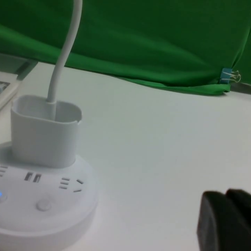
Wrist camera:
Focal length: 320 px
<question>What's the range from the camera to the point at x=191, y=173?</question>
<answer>Roughly 379 millimetres.</answer>
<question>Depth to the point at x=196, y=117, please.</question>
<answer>Roughly 494 millimetres.</answer>
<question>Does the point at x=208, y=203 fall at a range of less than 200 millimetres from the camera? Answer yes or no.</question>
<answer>Yes.</answer>
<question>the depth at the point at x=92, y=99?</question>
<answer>Roughly 484 millimetres.</answer>
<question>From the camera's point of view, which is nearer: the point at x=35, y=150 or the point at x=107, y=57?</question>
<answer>The point at x=35, y=150.</answer>
